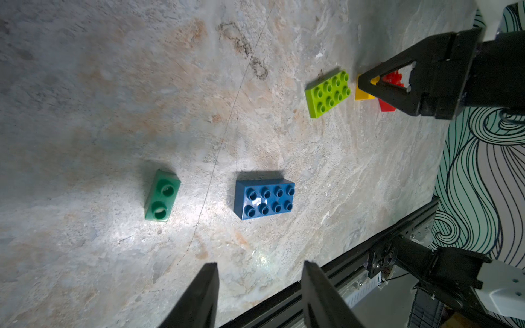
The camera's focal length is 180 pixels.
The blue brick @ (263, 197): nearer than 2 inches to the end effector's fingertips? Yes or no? no
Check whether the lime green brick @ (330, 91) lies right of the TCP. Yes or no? yes
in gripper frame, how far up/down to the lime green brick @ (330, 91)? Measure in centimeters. up by 6.5 centimeters
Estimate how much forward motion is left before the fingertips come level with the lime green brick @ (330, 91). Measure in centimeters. around 16.1 centimeters
